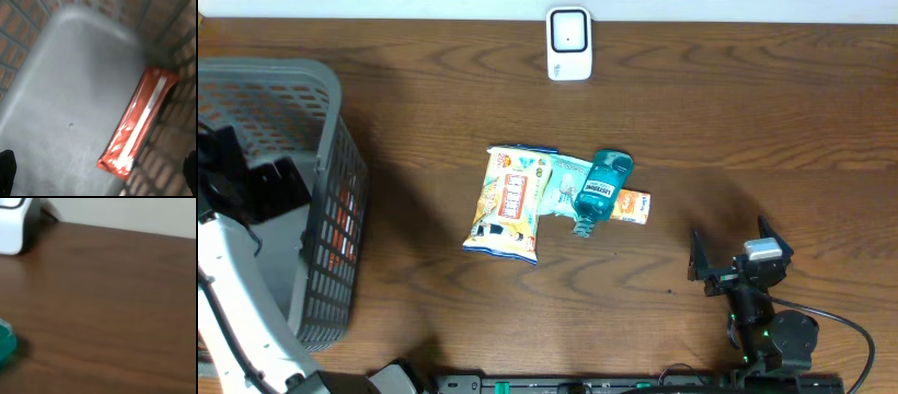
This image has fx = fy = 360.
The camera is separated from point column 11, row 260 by 0.488 m.
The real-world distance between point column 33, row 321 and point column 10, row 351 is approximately 0.063 m.
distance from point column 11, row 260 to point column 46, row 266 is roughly 0.049 m
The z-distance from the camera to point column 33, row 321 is 0.384 m.
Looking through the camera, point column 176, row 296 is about 0.433 m away.
